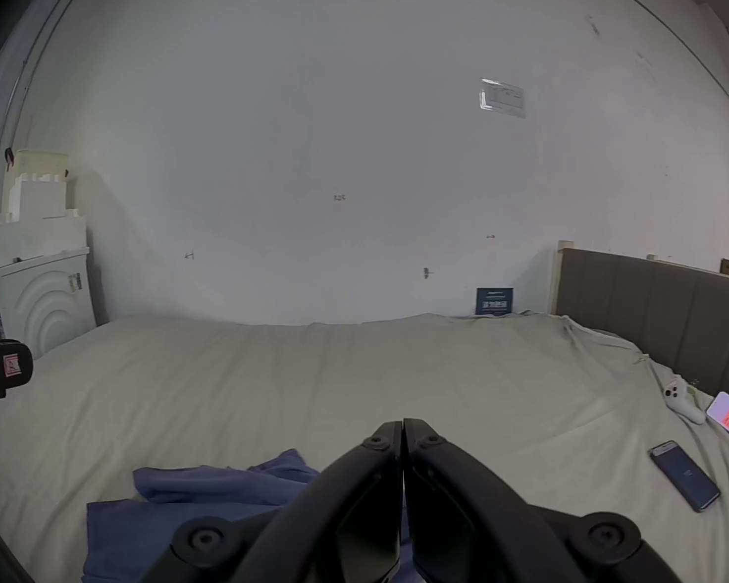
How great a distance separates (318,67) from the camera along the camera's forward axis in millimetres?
896

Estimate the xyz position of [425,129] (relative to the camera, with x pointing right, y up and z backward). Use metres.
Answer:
(0.217, 0.634, -0.963)

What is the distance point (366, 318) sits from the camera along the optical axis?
1.098 metres

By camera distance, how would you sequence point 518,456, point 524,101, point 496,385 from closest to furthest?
point 518,456, point 496,385, point 524,101

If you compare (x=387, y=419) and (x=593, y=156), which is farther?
(x=593, y=156)

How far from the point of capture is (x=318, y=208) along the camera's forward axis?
3.334 ft

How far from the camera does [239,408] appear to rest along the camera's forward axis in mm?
486

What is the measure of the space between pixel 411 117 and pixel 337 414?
1037mm

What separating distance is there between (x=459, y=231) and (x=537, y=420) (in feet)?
2.623

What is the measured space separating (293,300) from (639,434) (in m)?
1.114

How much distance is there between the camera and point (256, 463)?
1.157ft

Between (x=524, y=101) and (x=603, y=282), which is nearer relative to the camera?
(x=603, y=282)

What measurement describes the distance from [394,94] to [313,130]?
0.344m

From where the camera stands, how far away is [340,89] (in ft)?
3.024

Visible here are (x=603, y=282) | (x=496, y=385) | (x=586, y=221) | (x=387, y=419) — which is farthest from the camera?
(x=586, y=221)

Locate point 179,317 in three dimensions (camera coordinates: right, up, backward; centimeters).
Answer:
(-80.8, -10.2, -106.4)

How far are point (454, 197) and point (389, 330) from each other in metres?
0.568

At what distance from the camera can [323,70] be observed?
89.9cm

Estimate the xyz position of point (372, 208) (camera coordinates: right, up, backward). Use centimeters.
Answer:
(2.3, 30.9, -102.2)

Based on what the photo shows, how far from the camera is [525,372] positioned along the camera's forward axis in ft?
1.873

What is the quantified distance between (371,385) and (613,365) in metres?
0.626

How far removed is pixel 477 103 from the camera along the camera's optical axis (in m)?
0.938

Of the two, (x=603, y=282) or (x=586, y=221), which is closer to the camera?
(x=603, y=282)
